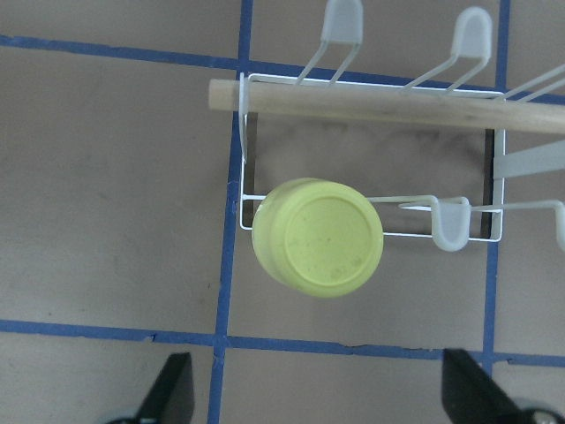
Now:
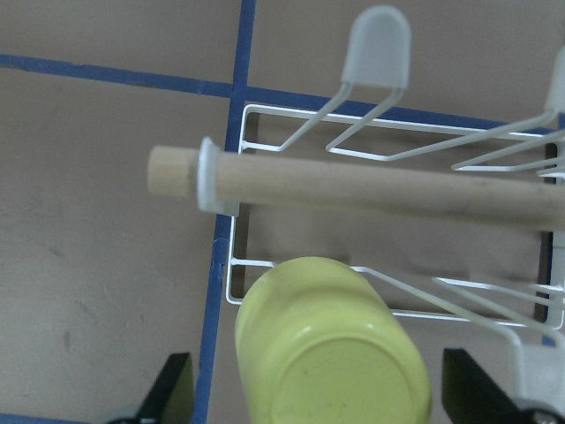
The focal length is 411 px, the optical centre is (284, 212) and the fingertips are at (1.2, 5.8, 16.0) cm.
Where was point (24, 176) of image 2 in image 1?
[75, 136]
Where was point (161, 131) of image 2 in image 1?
[183, 97]
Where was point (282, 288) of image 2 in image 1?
[287, 186]
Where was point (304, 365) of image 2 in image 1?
[304, 214]
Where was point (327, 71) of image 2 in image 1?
[309, 49]
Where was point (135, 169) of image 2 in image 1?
[163, 127]
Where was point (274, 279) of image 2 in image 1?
[280, 186]
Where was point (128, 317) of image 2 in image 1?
[163, 244]
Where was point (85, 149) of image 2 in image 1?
[123, 113]
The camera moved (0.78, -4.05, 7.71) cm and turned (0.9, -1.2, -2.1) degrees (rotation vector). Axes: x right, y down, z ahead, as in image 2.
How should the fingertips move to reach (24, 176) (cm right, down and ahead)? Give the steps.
Match in image 1: (75, 136)
Lens distortion: small
Without the rotation = (75, 136) rotated by (-0.9, 1.2, 2.1) degrees = (89, 136)
Parallax in x = 89 − 24 = 65 px
Pixels from centre = 89 − 284 = -195 px
Depth = (focal length × move right − pixels from centre × move ahead) ÷ parallax = (411 × 0.78 − (-195) × 7.71) ÷ 65 = (320.58 − (-1503.45)) ÷ 65 = 1824.03 ÷ 65 = 28.1 cm
Right of the camera = (x − centre x) × depth ÷ focal length = (24 − 284) × 28.1 ÷ 411 = -17.8 cm
Down from the camera = (y − centre y) × depth ÷ focal length = (176 − 212) × 28.1 ÷ 411 = -2.5 cm
From the fingertips = (right, down, depth) − fingertips = (-17.8, -2.5, 28.1) − (1.2, 5.8, 16.0) = (-19.0, -8.3, 12.1) cm
Between the fingers? no
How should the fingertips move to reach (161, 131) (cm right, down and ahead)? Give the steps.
Match in image 1: (183, 97)
Lens distortion: small
Without the rotation = (183, 97) rotated by (-0.9, 1.2, 2.1) degrees = (197, 101)
Parallax in x = 197 − 161 = 36 px
Pixels from centre = 197 − 284 = -87 px
Depth = (focal length × move right − pixels from centre × move ahead) ÷ parallax = (411 × 0.78 − (-87) × 7.71) ÷ 36 = (320.58 − (-670.77)) ÷ 36 = 991.35 ÷ 36 = 27.5 cm
Right of the camera = (x − centre x) × depth ÷ focal length = (161 − 284) × 27.5 ÷ 411 = -8.2 cm
Down from the camera = (y − centre y) × depth ÷ focal length = (131 − 212) × 27.5 ÷ 411 = -5.4 cm
From the fingertips = (right, down, depth) − fingertips = (-8.2, -5.4, 27.5) − (1.2, 5.8, 16.0) = (-9.4, -11.2, 11.5) cm
Between the fingers? no
